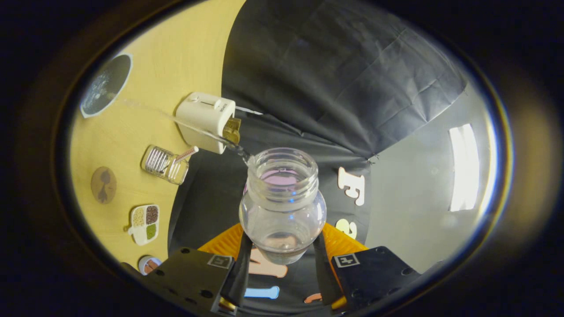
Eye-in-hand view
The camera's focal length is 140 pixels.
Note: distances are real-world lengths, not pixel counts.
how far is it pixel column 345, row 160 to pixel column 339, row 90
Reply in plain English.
It comes to 0.663 m.
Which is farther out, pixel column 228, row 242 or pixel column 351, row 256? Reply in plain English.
Pixel column 228, row 242 is the farther one.
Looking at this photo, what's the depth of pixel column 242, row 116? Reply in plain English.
About 0.936 m from the camera.
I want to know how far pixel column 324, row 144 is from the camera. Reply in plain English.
1.106 m.
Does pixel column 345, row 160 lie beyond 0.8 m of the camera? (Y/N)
Y
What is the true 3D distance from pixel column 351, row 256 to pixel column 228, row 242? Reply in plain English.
approx 0.089 m
